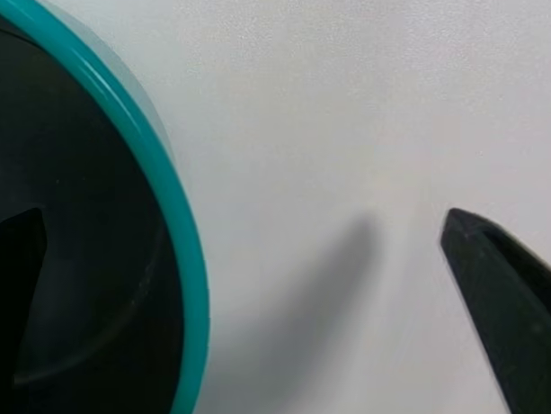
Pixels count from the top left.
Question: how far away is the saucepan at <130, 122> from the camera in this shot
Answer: That's 86 millimeters.

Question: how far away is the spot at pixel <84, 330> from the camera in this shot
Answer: That's 154 millimeters.

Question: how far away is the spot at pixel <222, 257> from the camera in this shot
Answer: That's 156 millimeters.

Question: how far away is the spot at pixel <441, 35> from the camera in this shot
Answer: That's 148 millimeters.

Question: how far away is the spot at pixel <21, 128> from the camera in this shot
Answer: That's 138 millimeters.

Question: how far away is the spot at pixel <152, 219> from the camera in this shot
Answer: That's 148 millimeters.

